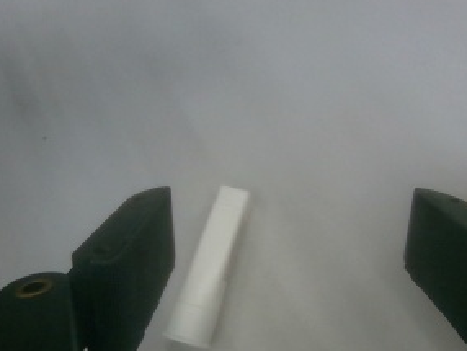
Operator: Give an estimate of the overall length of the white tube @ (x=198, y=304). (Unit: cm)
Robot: 8.7 centimeters
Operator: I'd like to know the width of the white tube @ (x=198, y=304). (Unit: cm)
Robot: 2.0 centimeters
